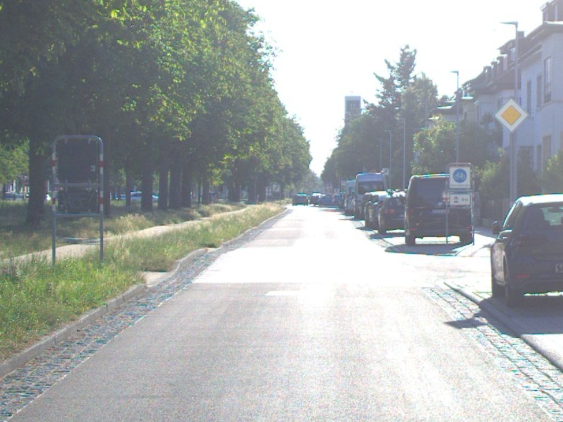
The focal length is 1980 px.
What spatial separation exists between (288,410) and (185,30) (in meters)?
46.1

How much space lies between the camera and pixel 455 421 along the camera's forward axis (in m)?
13.6

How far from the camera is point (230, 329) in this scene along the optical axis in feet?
70.7

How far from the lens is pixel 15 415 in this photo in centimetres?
1400

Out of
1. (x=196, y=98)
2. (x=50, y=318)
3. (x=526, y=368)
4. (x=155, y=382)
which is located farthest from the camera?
(x=196, y=98)

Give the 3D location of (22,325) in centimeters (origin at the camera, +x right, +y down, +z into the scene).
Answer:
(-263, 116, 2025)

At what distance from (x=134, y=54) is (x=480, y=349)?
38.5 metres

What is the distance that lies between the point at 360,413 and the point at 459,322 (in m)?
9.57

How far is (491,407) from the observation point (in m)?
14.5

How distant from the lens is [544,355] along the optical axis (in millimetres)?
19221

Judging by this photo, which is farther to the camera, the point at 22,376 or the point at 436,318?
the point at 436,318

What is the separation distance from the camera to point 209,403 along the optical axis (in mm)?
14503

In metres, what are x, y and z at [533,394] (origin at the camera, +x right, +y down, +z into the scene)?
(1.99, 1.44, 15.60)

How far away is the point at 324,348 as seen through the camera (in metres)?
19.1

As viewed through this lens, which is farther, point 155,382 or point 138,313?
point 138,313

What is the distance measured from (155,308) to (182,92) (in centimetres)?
4434

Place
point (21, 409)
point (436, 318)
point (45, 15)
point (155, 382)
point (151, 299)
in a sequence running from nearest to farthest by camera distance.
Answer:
point (21, 409), point (155, 382), point (436, 318), point (151, 299), point (45, 15)

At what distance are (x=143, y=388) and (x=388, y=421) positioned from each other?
2783 millimetres

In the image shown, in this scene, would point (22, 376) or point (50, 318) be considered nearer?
point (22, 376)

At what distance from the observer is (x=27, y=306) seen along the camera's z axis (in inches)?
842

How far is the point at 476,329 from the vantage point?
873 inches

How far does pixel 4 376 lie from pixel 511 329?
795 centimetres

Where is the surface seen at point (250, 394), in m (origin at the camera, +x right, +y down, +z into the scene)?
(-0.23, 1.38, 14.99)
